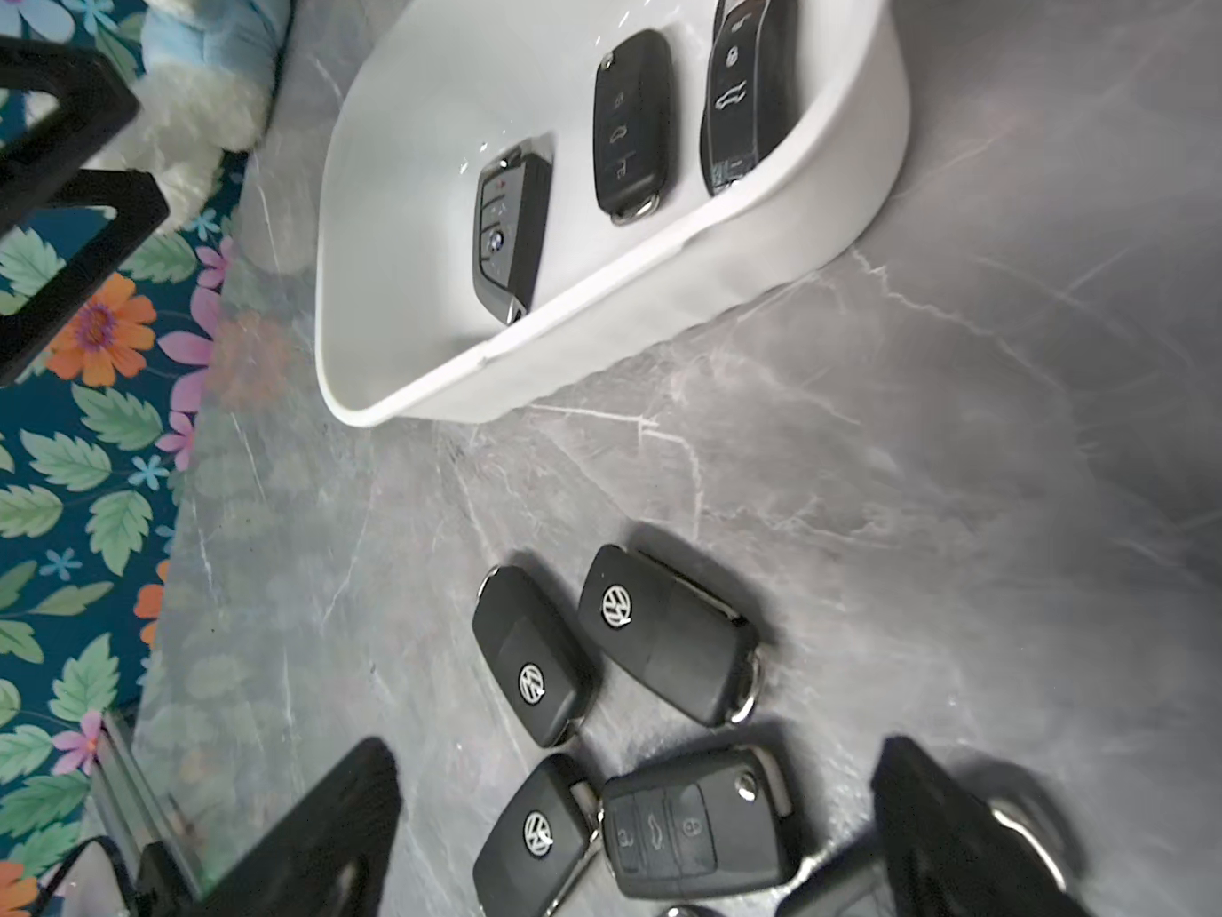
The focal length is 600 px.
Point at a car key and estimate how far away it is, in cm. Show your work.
Position in the image: (663, 627)
Opposite edges: (587, 577), (757, 694)
Apparent size = sqrt((757 - 587)^2 + (694 - 577)^2) = 206 px
True size ≈ 6.6 cm
Distance from the camera = focal length * true size / apparent size = 600 * 6.6 / 206 = 19.2 cm
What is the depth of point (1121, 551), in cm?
13.3
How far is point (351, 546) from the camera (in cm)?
34.6
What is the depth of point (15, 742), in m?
0.564
